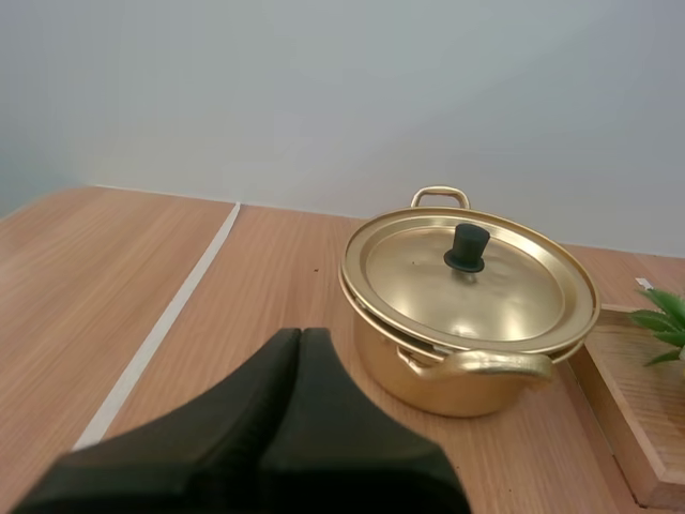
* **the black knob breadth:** 21 mm
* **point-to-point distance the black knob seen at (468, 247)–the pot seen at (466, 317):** 50 mm
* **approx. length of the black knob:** 32 mm
